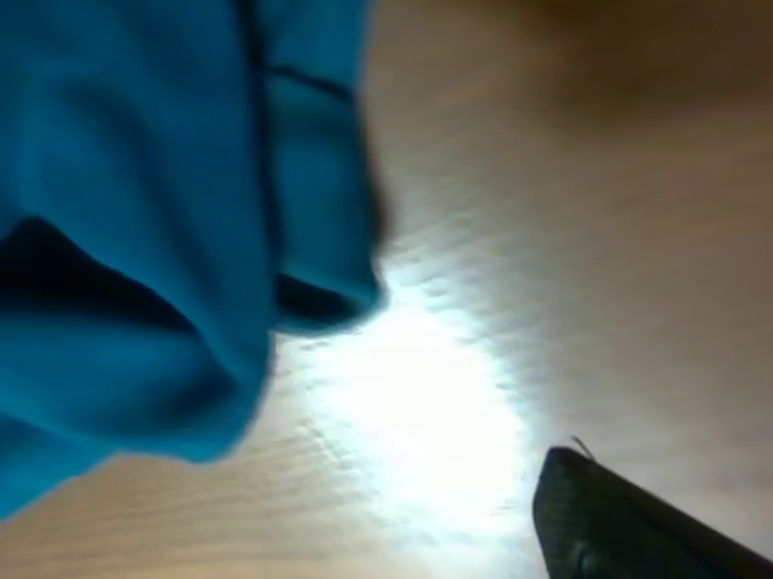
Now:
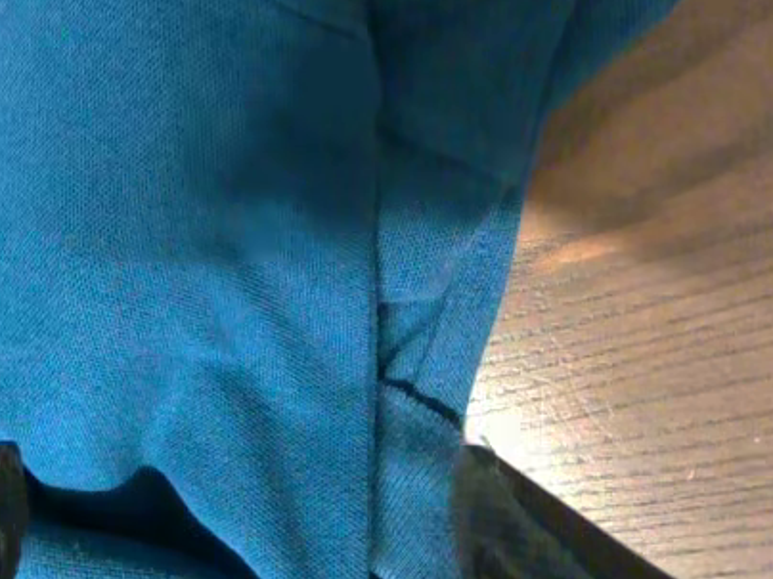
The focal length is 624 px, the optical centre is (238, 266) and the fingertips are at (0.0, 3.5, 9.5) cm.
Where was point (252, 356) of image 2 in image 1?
[117, 63]
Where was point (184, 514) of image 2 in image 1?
[76, 255]
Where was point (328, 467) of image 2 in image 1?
[213, 170]
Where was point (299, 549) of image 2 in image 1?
[196, 257]
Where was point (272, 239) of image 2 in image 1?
out of view
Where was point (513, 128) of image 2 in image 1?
out of view
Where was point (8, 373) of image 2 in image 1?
out of view
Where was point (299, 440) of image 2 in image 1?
[179, 147]
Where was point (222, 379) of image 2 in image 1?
[89, 97]
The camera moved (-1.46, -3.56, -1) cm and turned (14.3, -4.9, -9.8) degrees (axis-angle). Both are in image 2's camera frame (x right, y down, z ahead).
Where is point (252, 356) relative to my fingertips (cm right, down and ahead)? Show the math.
In image 1: (117, 63)
Lens distortion: small
With the camera's turn undone = (117, 63) rotated by (-14.3, 4.9, 9.8) degrees = (197, 214)
Disparity in y = 214 - 356 = -142 px
Pixels from centre = 214 - 266 = -52 px
Depth = (focal length * move down - pixels from centre * move ahead) / disparity = (624 * (-3.56) - (-52) * (-1)) / (-142) = (-2221.44 - 52) / (-142) = -2273.44 / (-142) = 16.0 cm
Right of the camera = (x - centre x) * depth / focal length = (252 - 238) * 16.0 / 624 = 0.4 cm
Down from the camera = (y - centre y) * depth / focal length = (356 - 266) * 16.0 / 624 = 2.3 cm
From the fingertips = (right, down, depth) - fingertips = (0.4, 2.3, 16.0) - (0.0, 3.5, 9.5) = (0.4, -1.2, 6.5) cm
Would closing now pinch that exact spot? no
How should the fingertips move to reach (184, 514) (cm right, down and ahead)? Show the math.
In image 1: (76, 255)
Lens distortion: small
With the camera's turn undone = (76, 255) rotated by (-14.3, 4.9, 9.8) degrees = (120, 388)
Disparity in y = 388 - 514 = -126 px
Pixels from centre = 388 - 266 = 122 px
Depth = (focal length * move down - pixels from centre * move ahead) / disparity = (624 * (-3.56) - 122 * (-1)) / (-126) = (-2221.44 - (-122)) / (-126) = -2099.44 / (-126) = 16.7 cm
Right of the camera = (x - centre x) * depth / focal length = (184 - 238) * 16.7 / 624 = -1.4 cm
Down from the camera = (y - centre y) * depth / focal length = (514 - 266) * 16.7 / 624 = 6.6 cm
From the fingertips = (right, down, depth) - fingertips = (-1.4, 6.6, 16.7) - (0.0, 3.5, 9.5) = (-1.4, 3.1, 7.2) cm
Would closing now pinch that exact spot? no
